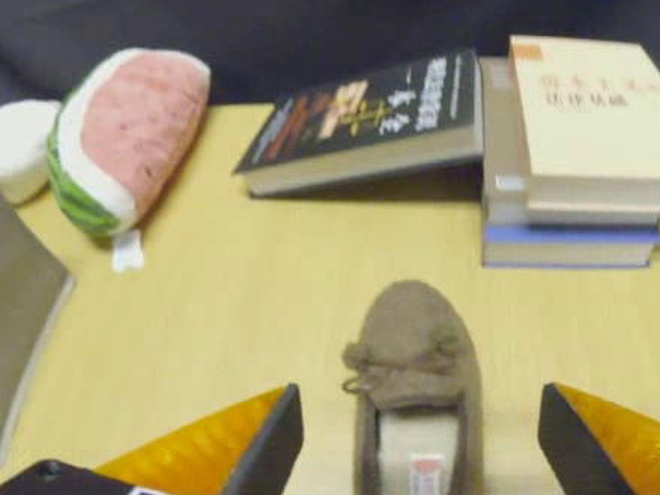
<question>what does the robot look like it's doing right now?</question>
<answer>It looks like it's lining up its open gripper to pick up the brown shoe.</answer>
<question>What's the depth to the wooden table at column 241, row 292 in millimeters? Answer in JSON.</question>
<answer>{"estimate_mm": 445}</answer>
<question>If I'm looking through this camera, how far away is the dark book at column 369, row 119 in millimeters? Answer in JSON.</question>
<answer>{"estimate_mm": 462}</answer>
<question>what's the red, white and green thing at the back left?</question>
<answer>It's a soft plush shaped like a slice of watermelon.</answer>
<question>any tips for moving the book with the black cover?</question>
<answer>It's leaning at an angle, so get a firm grip on it and lift slowly so it doesn't slide.</answer>
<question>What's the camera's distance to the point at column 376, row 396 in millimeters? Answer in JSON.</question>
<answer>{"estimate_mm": 295}</answer>
